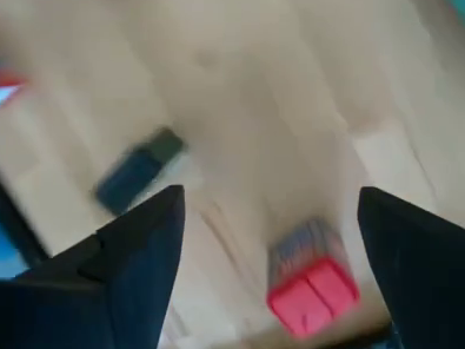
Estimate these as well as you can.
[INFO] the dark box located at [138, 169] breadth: 3.1 centimetres
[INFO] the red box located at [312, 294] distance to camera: 29.2 centimetres
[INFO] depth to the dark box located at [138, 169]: 28.3 centimetres
